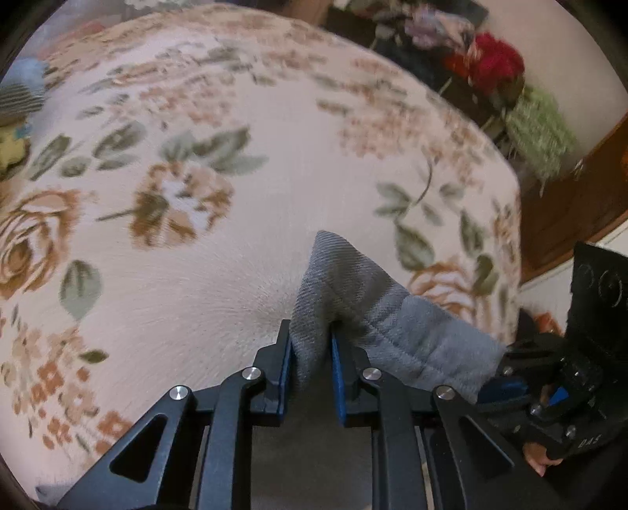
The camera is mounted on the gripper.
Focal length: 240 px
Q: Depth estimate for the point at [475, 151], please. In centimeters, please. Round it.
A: 43 cm.
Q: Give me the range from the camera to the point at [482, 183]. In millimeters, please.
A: 362 mm.
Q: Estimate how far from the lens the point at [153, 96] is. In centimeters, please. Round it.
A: 21 cm.
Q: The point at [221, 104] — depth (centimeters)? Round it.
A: 24 cm.
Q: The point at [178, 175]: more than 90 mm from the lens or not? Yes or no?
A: Yes.
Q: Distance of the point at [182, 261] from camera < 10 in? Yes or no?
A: Yes.
